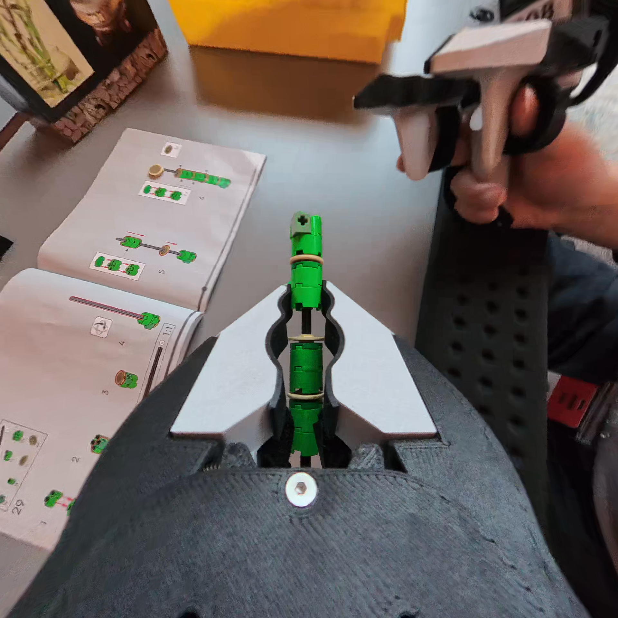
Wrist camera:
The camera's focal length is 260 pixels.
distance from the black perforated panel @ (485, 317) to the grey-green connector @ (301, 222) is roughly 17.9 cm
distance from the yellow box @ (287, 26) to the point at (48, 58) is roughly 25.8 cm
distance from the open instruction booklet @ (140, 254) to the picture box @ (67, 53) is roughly 22.2 cm
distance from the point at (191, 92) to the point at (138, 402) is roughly 37.0 cm
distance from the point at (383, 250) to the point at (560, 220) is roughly 14.0 cm
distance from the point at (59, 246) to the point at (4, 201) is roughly 10.4 cm
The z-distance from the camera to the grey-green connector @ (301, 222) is 13.1 cm.
